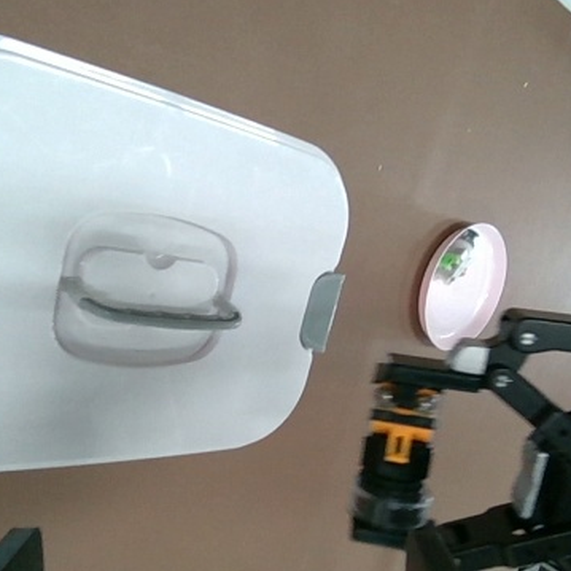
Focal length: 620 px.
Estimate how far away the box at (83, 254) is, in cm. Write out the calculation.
Real size ≈ 23.7 cm
Endpoints: (22, 469), (133, 81)
Size in the image = √((133 − 22)² + (469 − 81)²) = 404 px
Depth = focal length × real size ÷ size in the image = 620 × 23.7 ÷ 404 = 36.4 cm
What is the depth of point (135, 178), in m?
0.36
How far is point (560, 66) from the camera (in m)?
0.85
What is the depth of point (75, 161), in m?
0.33
